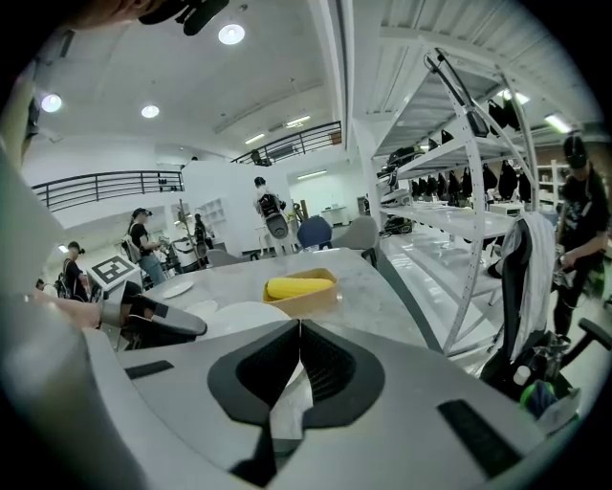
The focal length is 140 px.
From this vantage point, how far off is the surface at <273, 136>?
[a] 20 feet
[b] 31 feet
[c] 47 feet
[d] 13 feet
a
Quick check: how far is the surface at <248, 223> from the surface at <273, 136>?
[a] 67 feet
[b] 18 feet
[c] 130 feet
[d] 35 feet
b
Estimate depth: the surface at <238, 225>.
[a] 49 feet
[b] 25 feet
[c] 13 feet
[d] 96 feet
c
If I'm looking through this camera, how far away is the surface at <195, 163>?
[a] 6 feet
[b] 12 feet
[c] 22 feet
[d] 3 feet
b
